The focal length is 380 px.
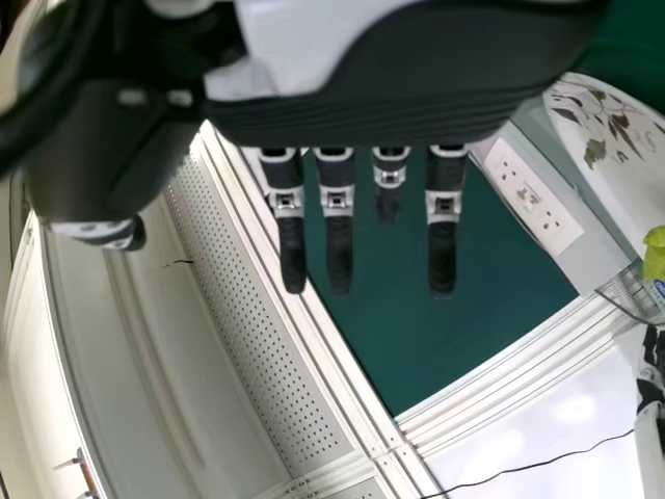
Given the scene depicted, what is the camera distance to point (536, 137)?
1.765ft

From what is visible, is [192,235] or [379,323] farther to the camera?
[192,235]

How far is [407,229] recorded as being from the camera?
2.463ft

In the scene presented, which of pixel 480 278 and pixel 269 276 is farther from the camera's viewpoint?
pixel 269 276

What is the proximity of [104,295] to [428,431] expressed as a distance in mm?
705

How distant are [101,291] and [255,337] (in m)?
0.364

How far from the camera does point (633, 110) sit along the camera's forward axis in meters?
0.152

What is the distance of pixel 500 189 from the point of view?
62.0 centimetres

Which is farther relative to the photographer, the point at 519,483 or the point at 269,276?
the point at 269,276

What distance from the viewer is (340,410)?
2.435 ft

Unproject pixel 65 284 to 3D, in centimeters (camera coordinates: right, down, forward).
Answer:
(-54.8, 11.5, 60.3)

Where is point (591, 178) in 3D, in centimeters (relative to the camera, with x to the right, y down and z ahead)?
(23.1, -4.4, 31.6)

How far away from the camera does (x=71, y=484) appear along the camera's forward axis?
46.8 cm

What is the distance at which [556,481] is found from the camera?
533 millimetres

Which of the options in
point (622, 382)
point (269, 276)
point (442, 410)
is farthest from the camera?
point (269, 276)

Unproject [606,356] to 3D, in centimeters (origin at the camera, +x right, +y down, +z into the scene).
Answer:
(43.7, 22.4, 53.2)

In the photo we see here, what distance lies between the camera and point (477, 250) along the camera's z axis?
67.3cm

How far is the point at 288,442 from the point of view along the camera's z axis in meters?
0.776

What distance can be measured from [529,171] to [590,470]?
1.816 ft

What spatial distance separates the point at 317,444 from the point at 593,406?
56.6 cm

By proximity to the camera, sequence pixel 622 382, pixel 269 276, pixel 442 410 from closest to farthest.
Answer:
pixel 622 382, pixel 442 410, pixel 269 276

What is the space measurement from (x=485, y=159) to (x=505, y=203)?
8.2 centimetres

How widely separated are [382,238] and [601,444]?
58.8 centimetres
